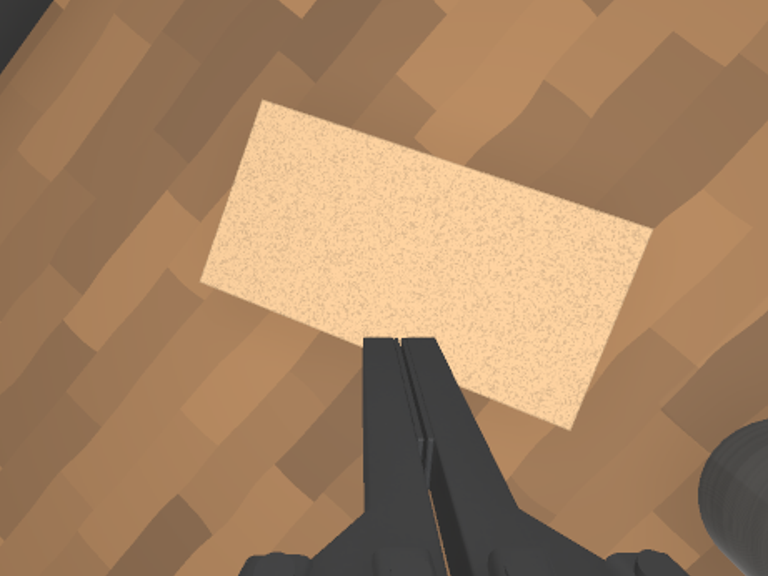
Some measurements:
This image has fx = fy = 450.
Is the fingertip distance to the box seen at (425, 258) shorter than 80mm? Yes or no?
No
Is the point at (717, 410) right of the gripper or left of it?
My answer: right.
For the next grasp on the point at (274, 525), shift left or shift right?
Left, as far as I can tell.
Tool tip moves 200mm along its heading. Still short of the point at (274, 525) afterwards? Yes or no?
No
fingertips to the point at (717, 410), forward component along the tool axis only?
It's 9.3cm.
